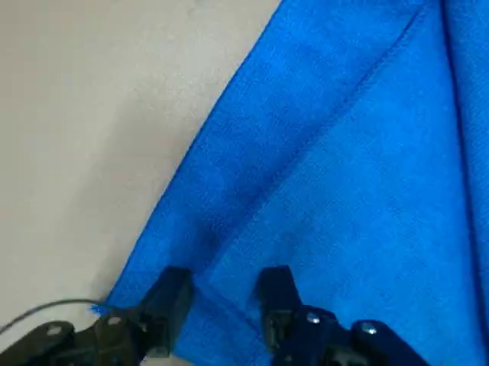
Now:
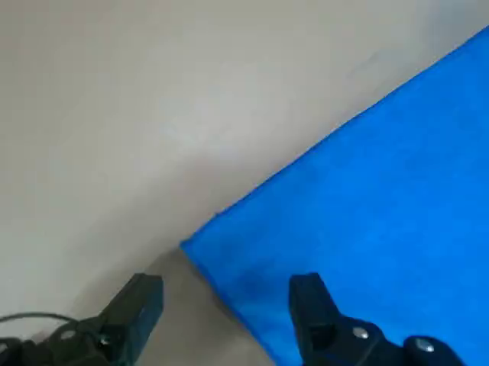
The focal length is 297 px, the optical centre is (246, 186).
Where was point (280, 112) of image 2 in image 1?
[114, 117]
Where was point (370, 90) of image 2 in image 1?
[242, 18]
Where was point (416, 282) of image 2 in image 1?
[424, 277]
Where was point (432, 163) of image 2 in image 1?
[388, 94]
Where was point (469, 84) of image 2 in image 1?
out of view
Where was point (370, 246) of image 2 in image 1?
[338, 257]
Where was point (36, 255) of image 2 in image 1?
out of view
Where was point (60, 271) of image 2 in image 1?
out of view
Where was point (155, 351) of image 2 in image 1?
out of view
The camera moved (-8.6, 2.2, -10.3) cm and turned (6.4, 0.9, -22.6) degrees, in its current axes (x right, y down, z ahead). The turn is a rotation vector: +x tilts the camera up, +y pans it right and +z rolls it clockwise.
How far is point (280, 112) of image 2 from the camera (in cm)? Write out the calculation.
In image 1: (114, 117)
Lens distortion: small
Without the rotation = (114, 117) rotated by (-6.4, -0.9, 22.6) degrees = (142, 105)
Disparity in x = 142 - 280 = -138 px
Pixels from centre = 142 - 246 = -104 px
Depth = (focal length * move right - pixels from centre * move ahead) / disparity = (297 * (-8.6) - (-104) * (-10.3)) / (-138) = (-2554.2 - 1071.2) / (-138) = -3625.4 / (-138) = 26.3 cm
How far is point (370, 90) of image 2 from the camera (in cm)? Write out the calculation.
In image 1: (242, 18)
Lens distortion: small
Without the rotation = (242, 18) rotated by (-6.4, -0.9, 22.6) degrees = (293, 68)
Disparity in x = 293 - 370 = -77 px
Pixels from centre = 293 - 246 = 47 px
Depth = (focal length * move right - pixels from centre * move ahead) / disparity = (297 * (-8.6) - 47 * (-10.3)) / (-77) = (-2554.2 - (-484.1)) / (-77) = -2070.1 / (-77) = 26.9 cm
